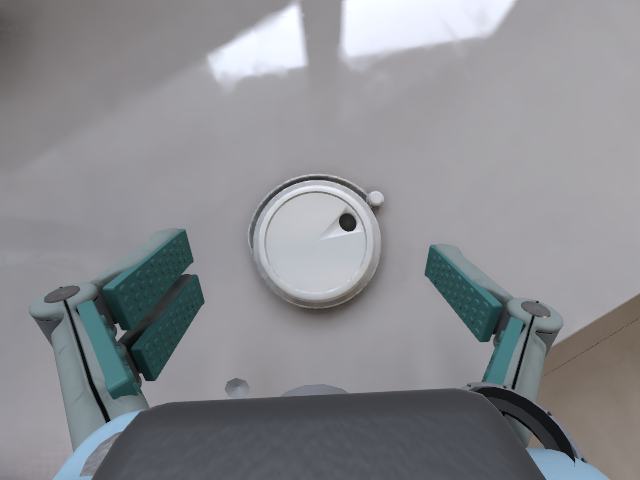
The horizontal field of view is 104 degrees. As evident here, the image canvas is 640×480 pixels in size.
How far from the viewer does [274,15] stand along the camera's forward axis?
0.20 meters

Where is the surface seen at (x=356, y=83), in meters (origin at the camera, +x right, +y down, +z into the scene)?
(0.028, -0.121, 0.195)

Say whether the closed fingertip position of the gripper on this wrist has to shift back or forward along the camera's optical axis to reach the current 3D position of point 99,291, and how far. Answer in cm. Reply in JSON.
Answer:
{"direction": "back", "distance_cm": 5.1}

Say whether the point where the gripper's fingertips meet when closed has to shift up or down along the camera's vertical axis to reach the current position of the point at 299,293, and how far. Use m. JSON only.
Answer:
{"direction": "down", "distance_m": 0.023}

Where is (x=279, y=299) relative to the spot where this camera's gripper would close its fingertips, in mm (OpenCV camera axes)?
(-26, 31, 51)

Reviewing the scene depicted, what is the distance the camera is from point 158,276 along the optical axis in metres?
0.10

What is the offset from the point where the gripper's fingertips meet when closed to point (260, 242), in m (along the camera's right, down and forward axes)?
(-0.036, -0.011, 0.037)

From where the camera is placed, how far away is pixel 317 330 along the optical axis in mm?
181

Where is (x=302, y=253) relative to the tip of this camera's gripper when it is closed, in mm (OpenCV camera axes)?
(-8, -3, 37)

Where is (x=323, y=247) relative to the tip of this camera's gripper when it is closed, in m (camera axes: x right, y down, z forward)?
(0.006, -0.007, 0.036)

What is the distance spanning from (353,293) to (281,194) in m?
0.09

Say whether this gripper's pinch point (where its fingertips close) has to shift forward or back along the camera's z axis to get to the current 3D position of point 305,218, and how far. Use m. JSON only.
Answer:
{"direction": "forward", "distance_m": 0.039}

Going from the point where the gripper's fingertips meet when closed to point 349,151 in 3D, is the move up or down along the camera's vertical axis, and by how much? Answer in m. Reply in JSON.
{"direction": "up", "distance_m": 0.079}

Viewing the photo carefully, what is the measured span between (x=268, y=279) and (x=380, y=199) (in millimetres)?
98

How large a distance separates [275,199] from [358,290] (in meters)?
0.09

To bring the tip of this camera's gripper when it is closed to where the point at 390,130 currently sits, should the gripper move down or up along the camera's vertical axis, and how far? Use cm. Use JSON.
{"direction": "up", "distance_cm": 9.5}

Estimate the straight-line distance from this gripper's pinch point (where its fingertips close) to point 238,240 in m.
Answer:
0.08

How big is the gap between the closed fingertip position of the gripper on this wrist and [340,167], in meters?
0.09

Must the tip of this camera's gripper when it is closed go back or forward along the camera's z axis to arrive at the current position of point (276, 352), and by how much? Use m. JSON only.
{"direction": "forward", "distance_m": 0.048}

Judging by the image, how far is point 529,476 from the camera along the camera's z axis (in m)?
0.02
